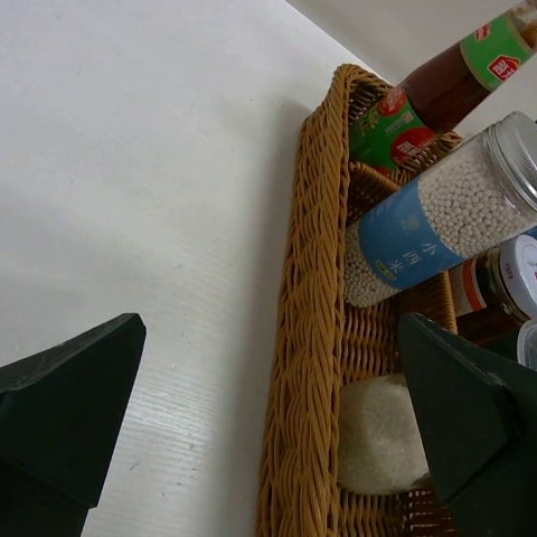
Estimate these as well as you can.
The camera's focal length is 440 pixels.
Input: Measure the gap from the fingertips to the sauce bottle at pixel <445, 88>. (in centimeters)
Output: 24.0 centimeters
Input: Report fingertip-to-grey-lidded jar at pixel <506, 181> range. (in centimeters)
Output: 14.6 centimeters
